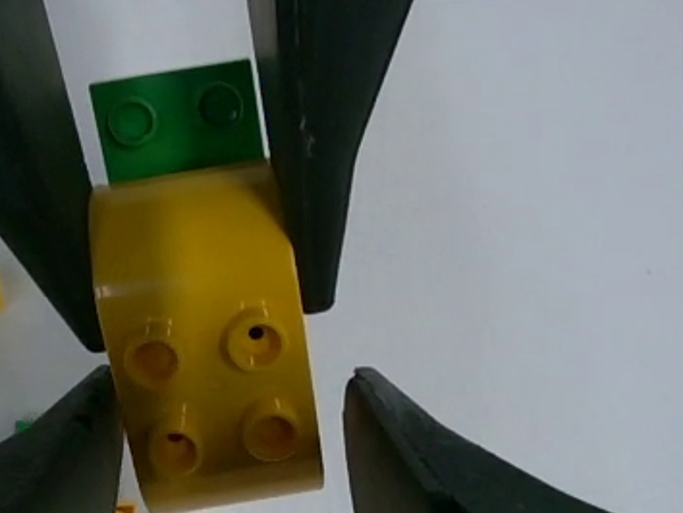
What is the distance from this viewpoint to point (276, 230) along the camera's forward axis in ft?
0.399

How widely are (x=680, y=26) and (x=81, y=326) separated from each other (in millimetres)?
469

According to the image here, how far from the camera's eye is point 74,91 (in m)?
0.343

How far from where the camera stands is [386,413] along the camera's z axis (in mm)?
119

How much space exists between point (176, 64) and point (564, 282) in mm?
227

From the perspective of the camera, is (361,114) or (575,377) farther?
(575,377)

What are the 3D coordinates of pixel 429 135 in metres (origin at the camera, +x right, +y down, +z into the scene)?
(0.044, -0.063, 0.405)

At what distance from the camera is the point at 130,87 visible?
141 millimetres

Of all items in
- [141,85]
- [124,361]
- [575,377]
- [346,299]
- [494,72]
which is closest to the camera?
[124,361]

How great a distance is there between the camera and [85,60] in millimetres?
349

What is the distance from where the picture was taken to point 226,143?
5.72 inches

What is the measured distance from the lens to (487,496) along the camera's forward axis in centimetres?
8.6

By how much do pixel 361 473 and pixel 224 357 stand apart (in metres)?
0.031

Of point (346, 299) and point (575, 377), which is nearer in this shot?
point (346, 299)

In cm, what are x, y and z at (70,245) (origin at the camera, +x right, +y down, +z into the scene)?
(-4.0, -0.2, 10.9)

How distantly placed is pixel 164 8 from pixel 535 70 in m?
0.208

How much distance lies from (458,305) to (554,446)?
82 millimetres

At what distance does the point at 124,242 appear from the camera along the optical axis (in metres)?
0.117

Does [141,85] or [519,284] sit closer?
[141,85]

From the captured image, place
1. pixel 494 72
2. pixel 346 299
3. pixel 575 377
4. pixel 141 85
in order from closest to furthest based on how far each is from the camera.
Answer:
pixel 141 85 → pixel 346 299 → pixel 575 377 → pixel 494 72

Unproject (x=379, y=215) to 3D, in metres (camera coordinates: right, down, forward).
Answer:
(0.018, -0.020, 0.382)

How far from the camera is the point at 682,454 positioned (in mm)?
407

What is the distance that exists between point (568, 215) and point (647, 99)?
3.89 inches
